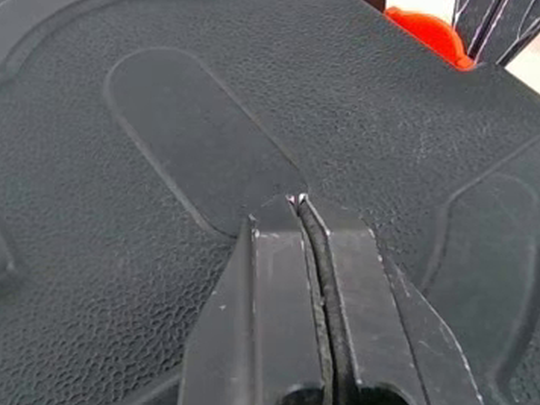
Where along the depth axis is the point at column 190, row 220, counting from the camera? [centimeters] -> 12.1
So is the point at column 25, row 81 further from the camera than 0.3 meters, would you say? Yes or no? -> No
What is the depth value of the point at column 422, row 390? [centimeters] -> 6.0
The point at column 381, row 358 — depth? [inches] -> 2.5
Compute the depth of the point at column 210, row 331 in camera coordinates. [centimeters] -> 6.7
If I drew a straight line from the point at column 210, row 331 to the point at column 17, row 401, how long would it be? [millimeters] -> 52
